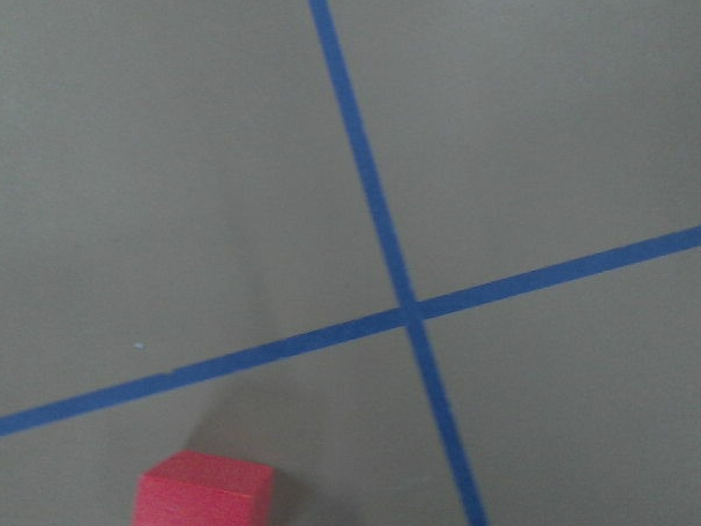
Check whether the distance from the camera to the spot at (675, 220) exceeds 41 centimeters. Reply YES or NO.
NO
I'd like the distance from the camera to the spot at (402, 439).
Around 27.7 centimeters.
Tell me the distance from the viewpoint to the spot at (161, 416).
28.6 centimeters from the camera.
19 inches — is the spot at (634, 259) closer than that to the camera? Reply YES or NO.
YES
